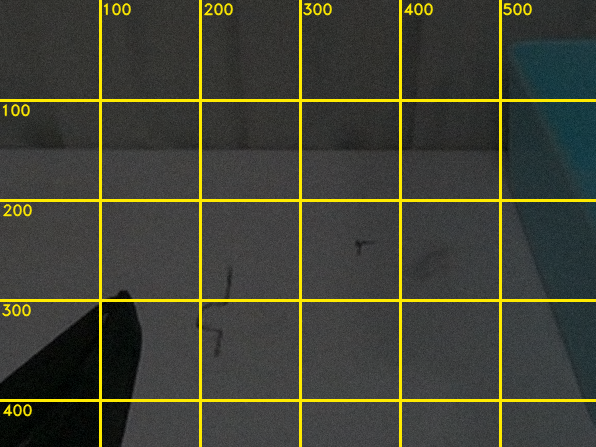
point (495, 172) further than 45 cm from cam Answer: yes
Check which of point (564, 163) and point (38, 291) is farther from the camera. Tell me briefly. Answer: Point (38, 291) is further.
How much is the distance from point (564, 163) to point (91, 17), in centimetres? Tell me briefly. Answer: Just about 31.1 cm.
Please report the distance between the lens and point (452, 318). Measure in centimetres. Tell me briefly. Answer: 46.3 cm or so.
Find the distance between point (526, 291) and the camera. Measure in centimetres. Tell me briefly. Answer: Somewhere near 47.5 cm.
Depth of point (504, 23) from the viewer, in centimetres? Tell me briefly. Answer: 51.7 cm.
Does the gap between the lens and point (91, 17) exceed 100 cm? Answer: no
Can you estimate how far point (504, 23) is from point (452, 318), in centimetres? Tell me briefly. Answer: About 19.6 cm.
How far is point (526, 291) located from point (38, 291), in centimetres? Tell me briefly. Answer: The distance is about 28.5 cm.
